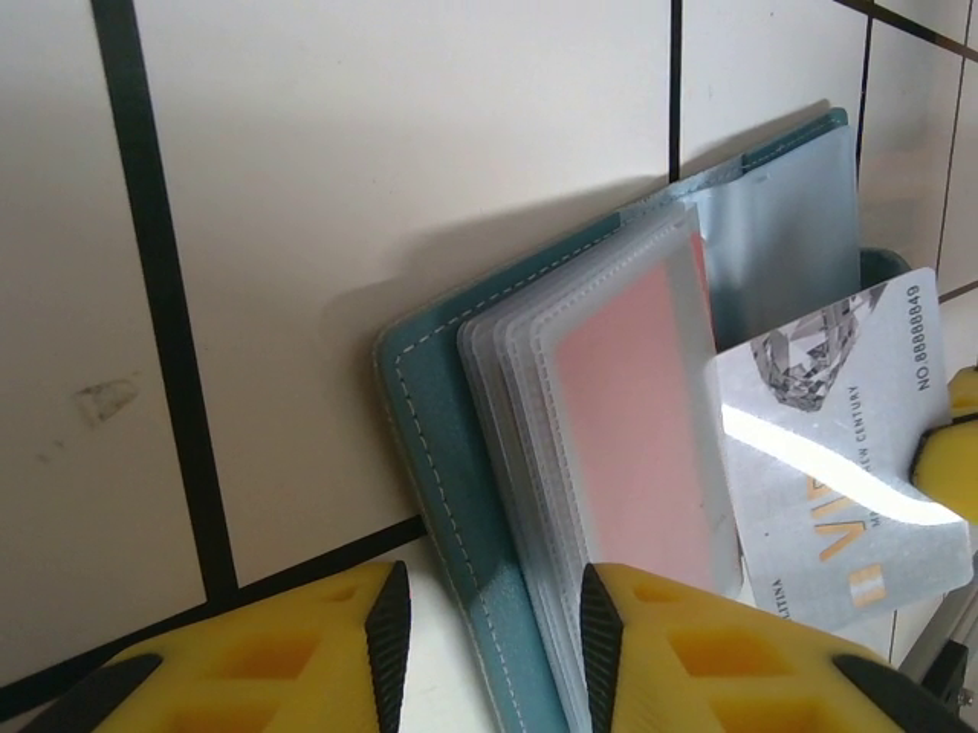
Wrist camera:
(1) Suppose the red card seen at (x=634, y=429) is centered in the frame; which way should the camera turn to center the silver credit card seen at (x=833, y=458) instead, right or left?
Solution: right
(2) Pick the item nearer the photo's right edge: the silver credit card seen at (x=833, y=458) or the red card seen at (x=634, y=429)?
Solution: the silver credit card
